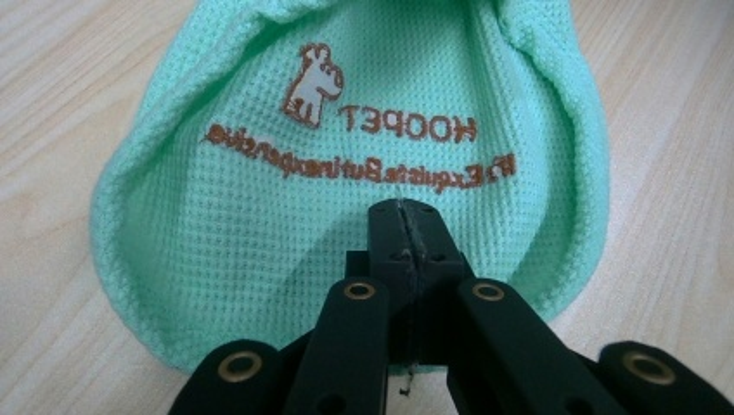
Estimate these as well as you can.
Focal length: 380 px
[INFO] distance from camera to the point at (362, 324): 61 mm.
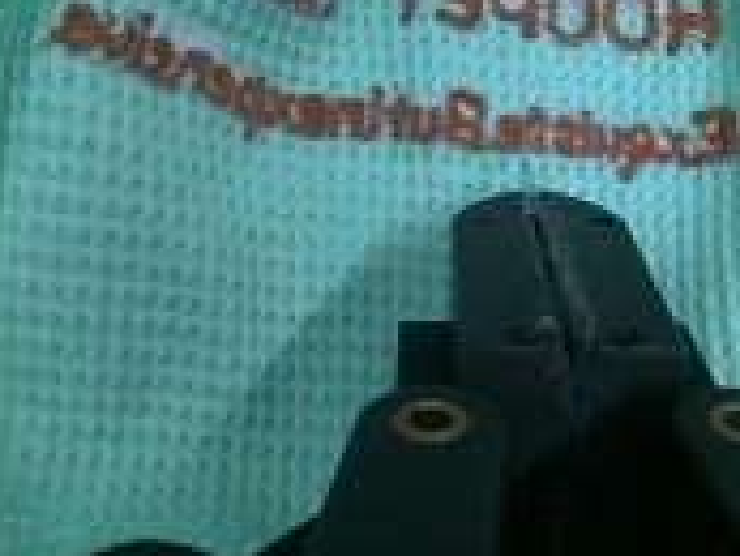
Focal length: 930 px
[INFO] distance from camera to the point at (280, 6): 96 mm.
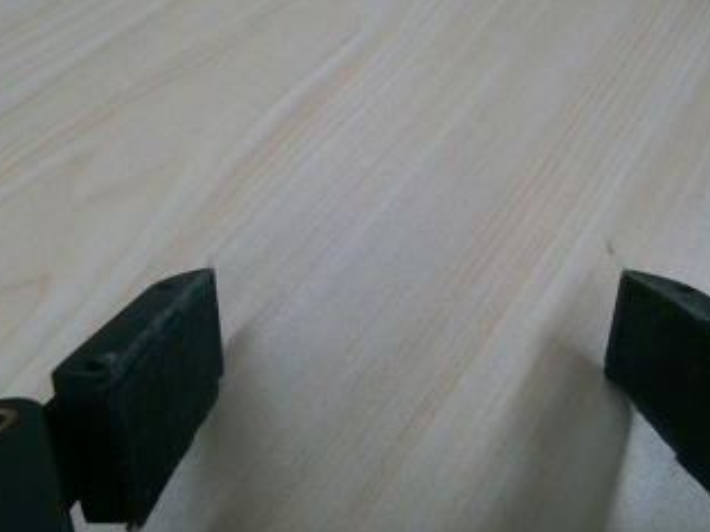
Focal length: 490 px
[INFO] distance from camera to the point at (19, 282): 114 mm.
